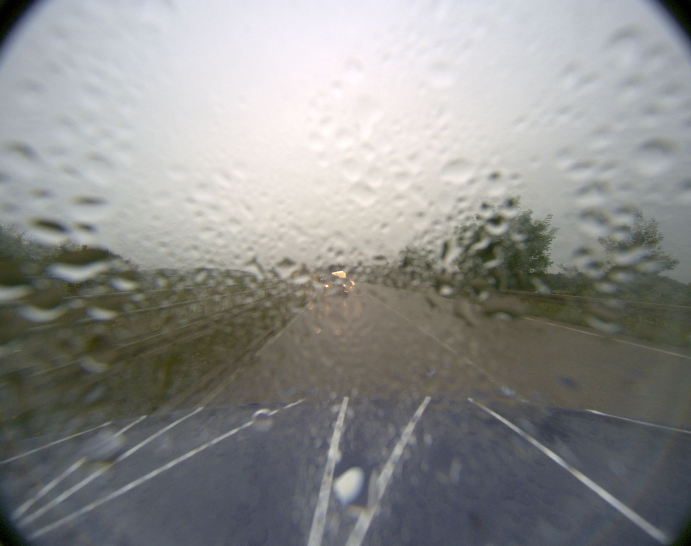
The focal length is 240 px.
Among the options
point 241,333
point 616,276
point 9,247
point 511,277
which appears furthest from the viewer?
point 9,247

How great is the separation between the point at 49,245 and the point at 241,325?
30.2 m

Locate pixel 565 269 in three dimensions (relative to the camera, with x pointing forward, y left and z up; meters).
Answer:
(13.39, -12.06, 0.32)

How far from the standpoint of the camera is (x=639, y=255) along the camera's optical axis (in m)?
10.3

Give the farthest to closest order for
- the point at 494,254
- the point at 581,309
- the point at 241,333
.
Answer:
the point at 494,254 → the point at 581,309 → the point at 241,333

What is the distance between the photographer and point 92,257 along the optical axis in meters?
27.6

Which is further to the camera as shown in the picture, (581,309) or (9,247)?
(9,247)

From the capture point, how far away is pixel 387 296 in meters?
16.7

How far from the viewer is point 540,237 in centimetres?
1346

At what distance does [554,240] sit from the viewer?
46.7 ft

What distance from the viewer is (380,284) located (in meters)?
30.1

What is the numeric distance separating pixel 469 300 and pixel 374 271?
33367 mm

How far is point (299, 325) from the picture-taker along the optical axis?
26.2ft

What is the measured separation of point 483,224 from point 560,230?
3.93m

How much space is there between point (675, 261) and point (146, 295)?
1927 centimetres

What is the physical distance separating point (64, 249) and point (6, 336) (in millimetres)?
28662

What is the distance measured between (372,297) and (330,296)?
3395 mm

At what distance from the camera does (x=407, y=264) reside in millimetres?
32812

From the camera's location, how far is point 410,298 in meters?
15.0

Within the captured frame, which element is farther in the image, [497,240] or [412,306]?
[497,240]

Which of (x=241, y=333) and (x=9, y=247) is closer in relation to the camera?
(x=241, y=333)

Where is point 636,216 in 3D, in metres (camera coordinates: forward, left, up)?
(10.19, -12.17, 2.47)

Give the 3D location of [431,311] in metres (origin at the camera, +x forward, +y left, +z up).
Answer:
(9.93, -3.47, -1.47)
